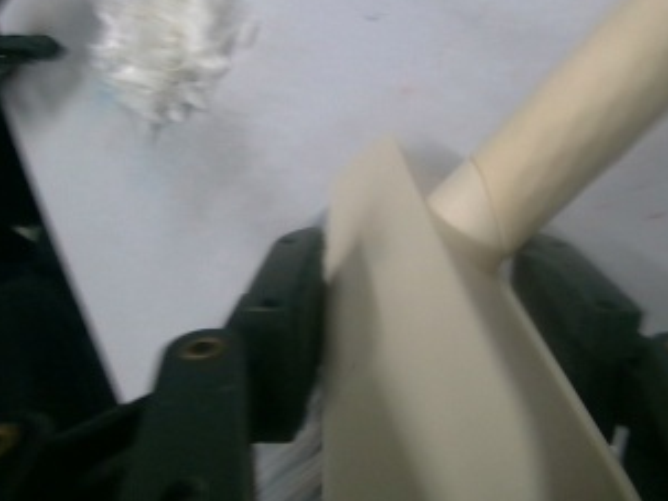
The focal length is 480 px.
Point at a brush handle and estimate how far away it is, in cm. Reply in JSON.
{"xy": [662, 40], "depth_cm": 7.5}
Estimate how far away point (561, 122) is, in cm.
8.3
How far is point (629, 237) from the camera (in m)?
0.134
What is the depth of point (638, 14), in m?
0.077
